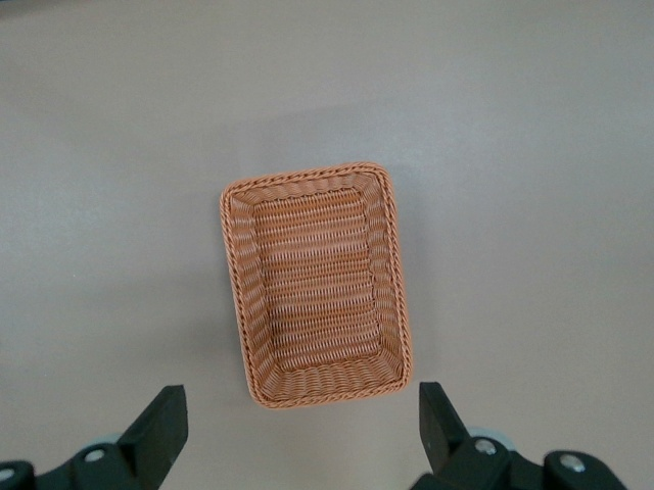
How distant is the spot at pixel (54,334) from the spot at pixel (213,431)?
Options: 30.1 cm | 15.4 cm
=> 30.1 cm
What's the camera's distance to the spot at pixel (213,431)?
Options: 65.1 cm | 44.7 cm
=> 65.1 cm
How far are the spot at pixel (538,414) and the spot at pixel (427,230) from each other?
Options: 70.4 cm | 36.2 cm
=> 36.2 cm
